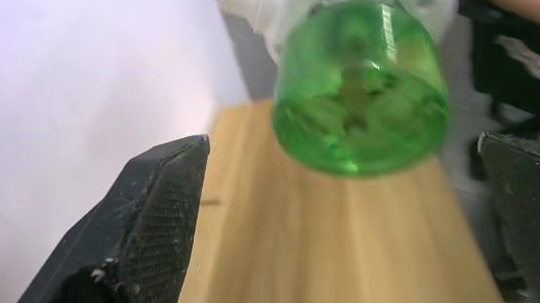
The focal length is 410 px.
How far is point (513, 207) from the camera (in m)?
0.088
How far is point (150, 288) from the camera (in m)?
0.066
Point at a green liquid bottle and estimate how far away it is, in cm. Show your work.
Position in the image: (361, 110)
Edges: (360, 0), (360, 175)
Apparent span = 175 − 0 = 175 px
Real span ≈ 4.9 cm
Depth = focal length × real span / apparent span = 410 × 4.9 / 175 = 11.5 cm
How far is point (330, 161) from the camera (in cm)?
11.7
